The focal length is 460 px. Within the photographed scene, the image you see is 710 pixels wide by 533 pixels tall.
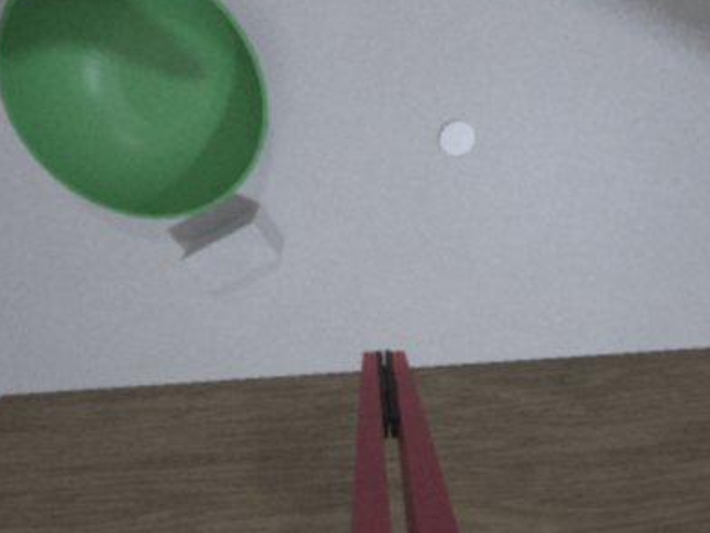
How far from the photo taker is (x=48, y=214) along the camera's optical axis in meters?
0.350

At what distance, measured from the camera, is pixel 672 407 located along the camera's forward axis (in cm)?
72.6

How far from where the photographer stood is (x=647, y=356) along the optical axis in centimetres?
81.5

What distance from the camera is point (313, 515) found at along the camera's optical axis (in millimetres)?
646

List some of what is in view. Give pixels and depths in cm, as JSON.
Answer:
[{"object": "coin", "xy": [457, 137], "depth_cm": 31.3}, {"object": "bowl", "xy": [130, 83], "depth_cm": 29.3}]

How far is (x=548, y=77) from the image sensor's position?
0.292 meters

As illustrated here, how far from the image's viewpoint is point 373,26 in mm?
276

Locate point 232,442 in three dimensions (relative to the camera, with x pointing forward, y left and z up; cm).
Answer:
(75.2, 18.5, -26.3)

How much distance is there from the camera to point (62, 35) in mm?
263

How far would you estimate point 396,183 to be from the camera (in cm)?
33.4

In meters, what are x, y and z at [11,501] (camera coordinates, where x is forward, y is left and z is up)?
(0.708, 0.481, -0.323)
